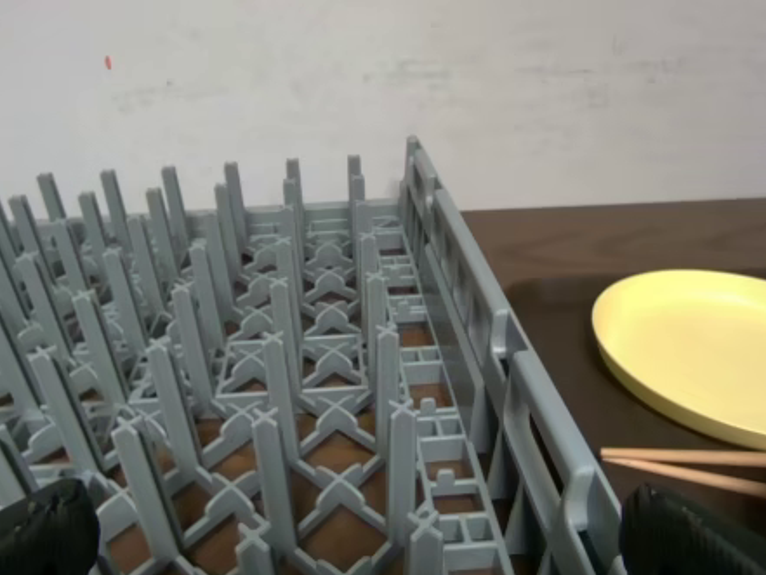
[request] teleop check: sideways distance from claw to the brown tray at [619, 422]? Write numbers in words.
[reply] Right: six inches.
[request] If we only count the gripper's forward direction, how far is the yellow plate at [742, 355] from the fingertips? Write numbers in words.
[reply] Ten inches.
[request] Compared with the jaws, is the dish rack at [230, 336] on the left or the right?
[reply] Left.
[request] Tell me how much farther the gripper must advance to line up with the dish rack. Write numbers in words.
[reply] Twelve inches.
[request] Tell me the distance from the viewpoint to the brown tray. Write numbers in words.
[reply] Thirteen inches.
